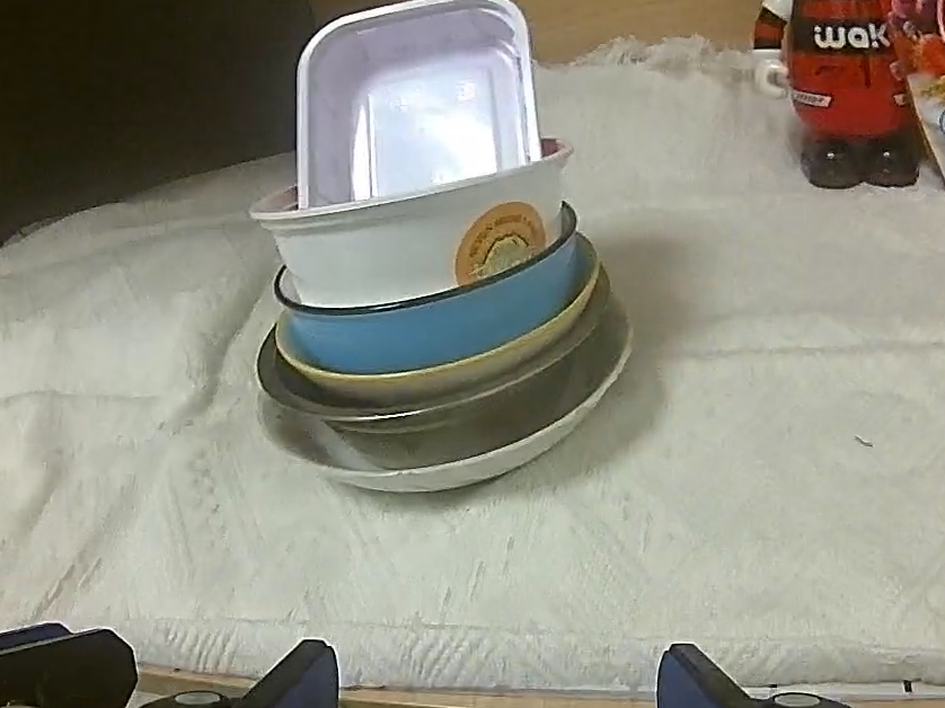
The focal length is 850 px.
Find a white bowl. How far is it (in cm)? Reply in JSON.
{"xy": [380, 250], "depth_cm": 33.2}
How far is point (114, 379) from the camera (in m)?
0.531
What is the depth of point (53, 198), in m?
0.702
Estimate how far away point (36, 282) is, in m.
0.651
